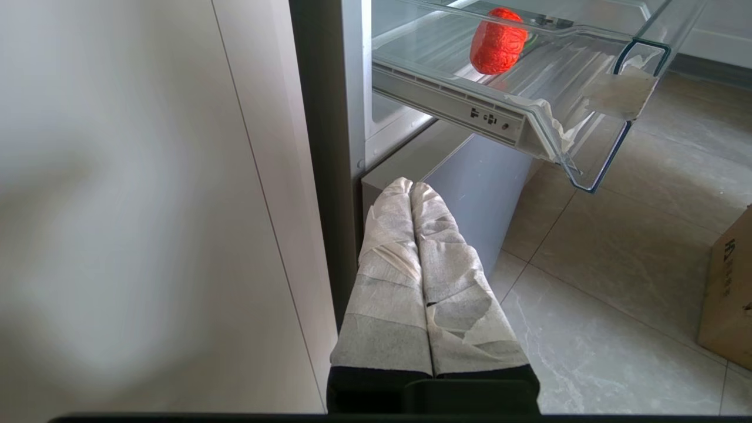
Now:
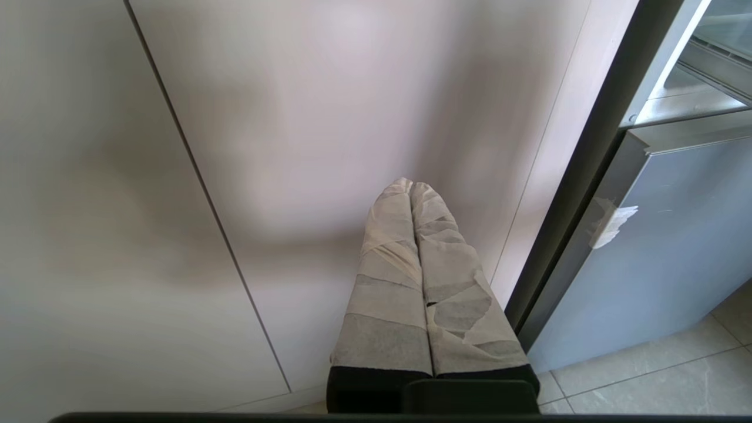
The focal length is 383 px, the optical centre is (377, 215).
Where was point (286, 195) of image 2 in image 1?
hidden
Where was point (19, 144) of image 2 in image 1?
out of view
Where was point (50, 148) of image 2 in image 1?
out of view
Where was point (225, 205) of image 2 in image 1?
hidden
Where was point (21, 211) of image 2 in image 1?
out of view
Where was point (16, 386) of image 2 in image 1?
out of view
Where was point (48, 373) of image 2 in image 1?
out of view
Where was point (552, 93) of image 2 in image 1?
hidden
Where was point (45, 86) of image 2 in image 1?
out of view
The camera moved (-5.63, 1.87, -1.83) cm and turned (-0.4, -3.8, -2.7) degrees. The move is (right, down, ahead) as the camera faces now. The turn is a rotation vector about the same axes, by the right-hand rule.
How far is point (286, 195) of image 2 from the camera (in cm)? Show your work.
Same point in image 1: hidden, so can't triangulate
Depth by eye ≈ 48.9 cm
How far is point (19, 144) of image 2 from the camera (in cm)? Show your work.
Same point in image 1: out of view, so can't triangulate
Depth by eye ≈ 36.0 cm
